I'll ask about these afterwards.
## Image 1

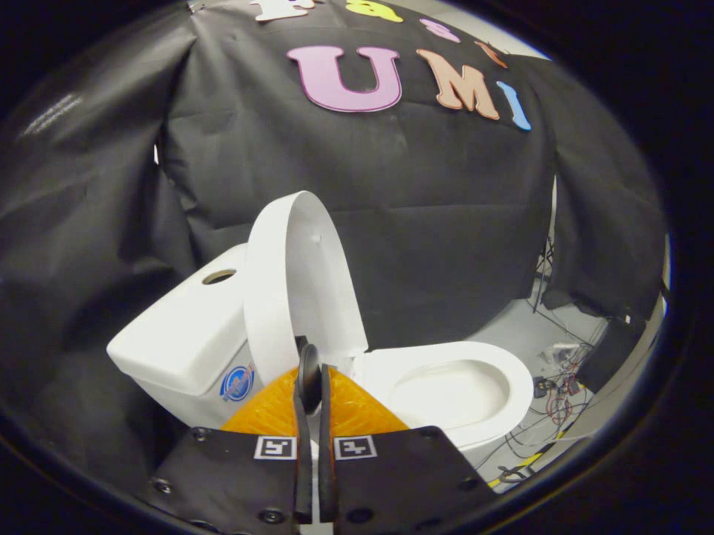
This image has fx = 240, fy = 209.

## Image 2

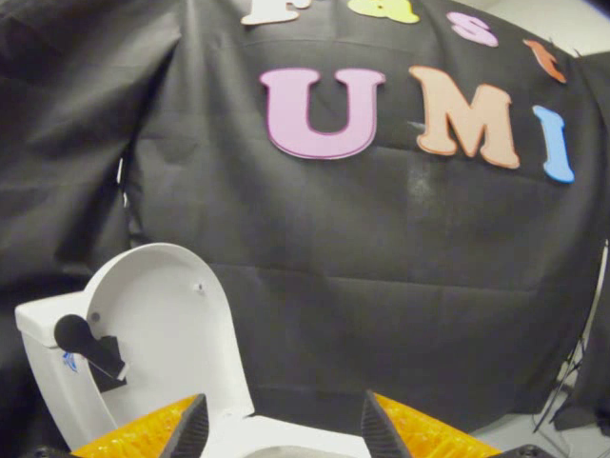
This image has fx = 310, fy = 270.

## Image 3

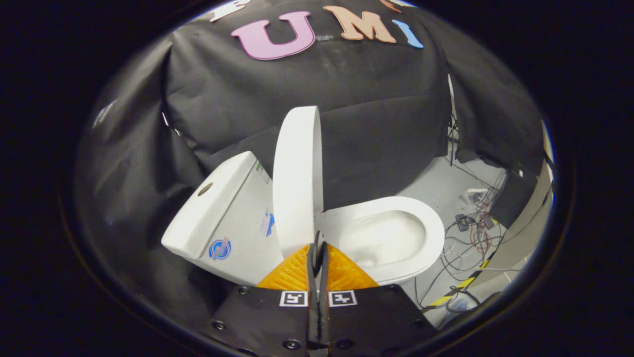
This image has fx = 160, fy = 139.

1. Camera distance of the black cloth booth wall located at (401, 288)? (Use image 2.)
73.8 centimeters
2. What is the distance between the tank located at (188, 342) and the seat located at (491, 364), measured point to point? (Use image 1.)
54.6 centimeters
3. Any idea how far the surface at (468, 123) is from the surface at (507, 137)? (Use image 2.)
13.6 centimeters
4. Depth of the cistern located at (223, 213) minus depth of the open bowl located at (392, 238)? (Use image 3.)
-24.6 centimeters
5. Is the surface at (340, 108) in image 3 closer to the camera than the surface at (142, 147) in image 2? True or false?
true
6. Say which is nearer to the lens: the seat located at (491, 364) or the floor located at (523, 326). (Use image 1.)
the seat
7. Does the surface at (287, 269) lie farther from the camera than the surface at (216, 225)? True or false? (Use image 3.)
false
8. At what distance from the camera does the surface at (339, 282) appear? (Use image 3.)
8.1 centimeters
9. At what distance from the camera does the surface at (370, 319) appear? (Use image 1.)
77.5 centimeters
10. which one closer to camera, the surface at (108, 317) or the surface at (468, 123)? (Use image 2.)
the surface at (108, 317)
